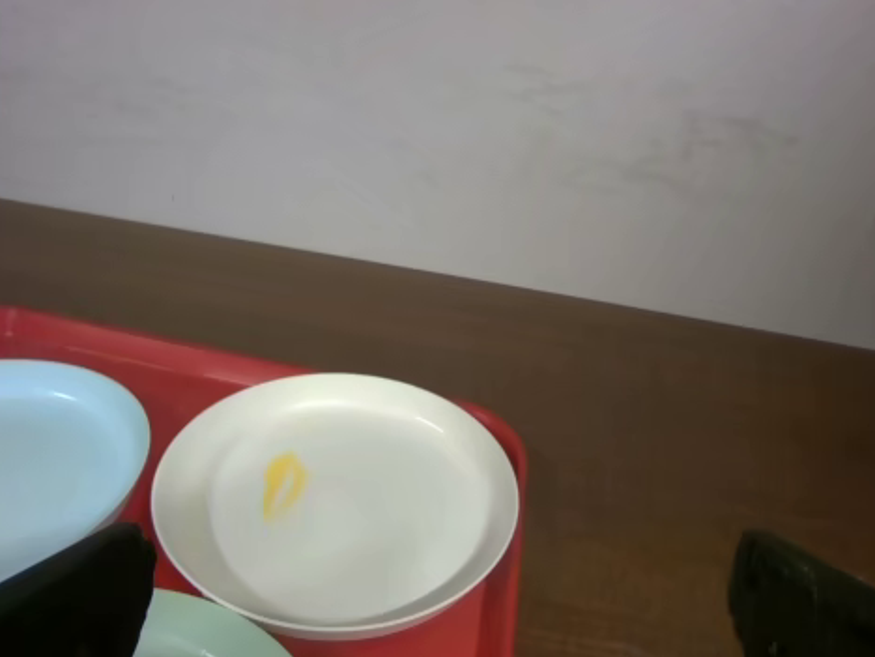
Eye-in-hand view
From the camera's view, the red tray seen at (178, 375) is located, with respect to the hand, on the left.
The way the red tray seen at (178, 375) must go, vertically in the frame, to land at the white plate seen at (371, 549) is down.
The gripper lines up with the white plate seen at (371, 549) by moving to the left.
To place the pale green plate seen at (200, 637) at the white plate seen at (371, 549), the robot would have to move it horizontally to the right in the image.
For the pale green plate seen at (200, 637) versus the red tray seen at (178, 375) in the camera frame, the vertical direction is down.
Camera depth of the pale green plate seen at (200, 637) relative to the red tray seen at (178, 375): closer.
